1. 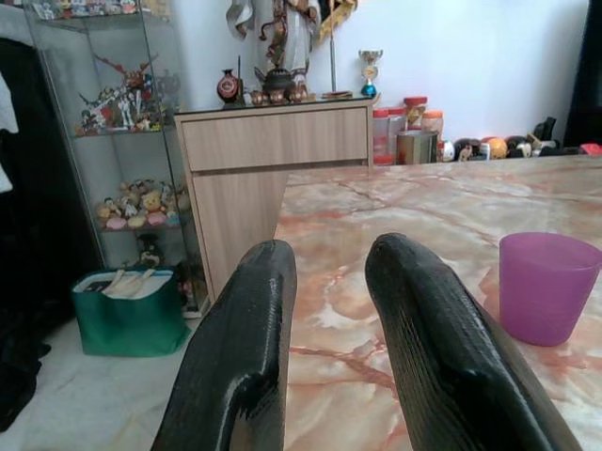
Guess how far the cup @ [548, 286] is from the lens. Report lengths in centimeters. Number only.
29.4

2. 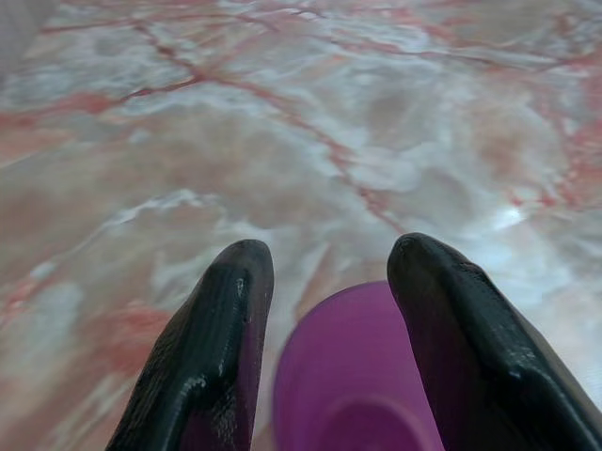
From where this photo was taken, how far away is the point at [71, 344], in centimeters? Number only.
19.6

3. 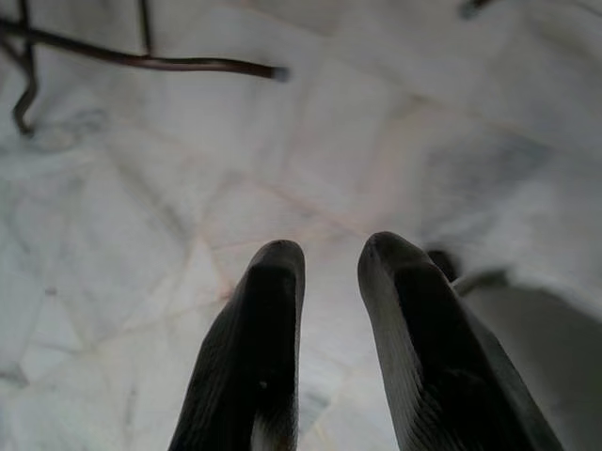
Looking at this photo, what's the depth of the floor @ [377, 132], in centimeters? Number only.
68.0

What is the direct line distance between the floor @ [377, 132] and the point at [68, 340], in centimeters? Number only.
83.1

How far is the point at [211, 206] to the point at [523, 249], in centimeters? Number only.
56.7

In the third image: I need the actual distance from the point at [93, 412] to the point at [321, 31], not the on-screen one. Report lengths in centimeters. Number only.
97.9

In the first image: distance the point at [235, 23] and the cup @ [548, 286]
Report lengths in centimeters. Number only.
130.6

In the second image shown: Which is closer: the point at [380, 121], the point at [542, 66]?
point at [380, 121]

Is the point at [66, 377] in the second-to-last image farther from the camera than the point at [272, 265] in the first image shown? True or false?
true

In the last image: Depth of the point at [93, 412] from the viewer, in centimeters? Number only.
85.9

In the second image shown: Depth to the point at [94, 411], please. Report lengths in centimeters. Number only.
17.4

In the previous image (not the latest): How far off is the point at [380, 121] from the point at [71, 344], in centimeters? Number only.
28.6

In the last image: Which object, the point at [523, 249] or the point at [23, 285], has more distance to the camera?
point at [23, 285]

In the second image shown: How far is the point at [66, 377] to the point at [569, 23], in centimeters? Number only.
67.9

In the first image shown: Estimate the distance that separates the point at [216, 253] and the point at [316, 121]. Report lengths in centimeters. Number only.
54.3

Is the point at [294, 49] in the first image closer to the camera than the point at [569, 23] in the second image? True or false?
false

